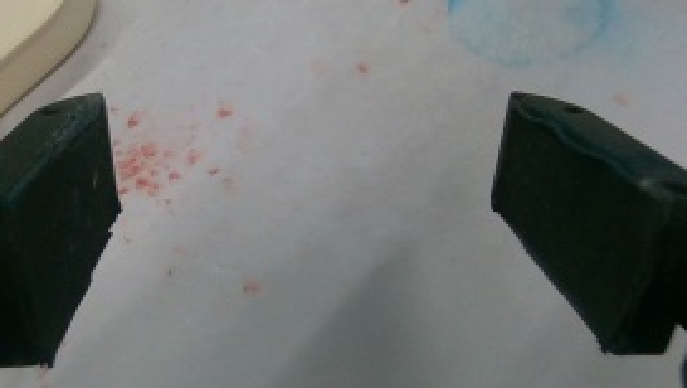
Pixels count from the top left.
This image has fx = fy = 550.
How far apart, point to point, are point (680, 109) and point (285, 343)?
(a) 6.3 centimeters
(b) 11.7 centimeters
b
From this vantage point, how far off is point (600, 361)?
(a) 12.7 centimeters
(b) 22.4 centimeters
a
depth of point (300, 215)
(a) 15.2 centimeters
(b) 9.3 centimeters
a
What depth does the camera see point (137, 301) at?
(a) 28.0 centimeters
(b) 14.8 centimeters
b
Let me know the depth of point (305, 192).
(a) 1.5 centimeters
(b) 3.3 centimeters
(c) 15.4 centimeters
(d) 7.1 centimeters
c
please estimate depth for point (680, 109)
(a) 22.4 centimeters
(b) 14.9 centimeters
b
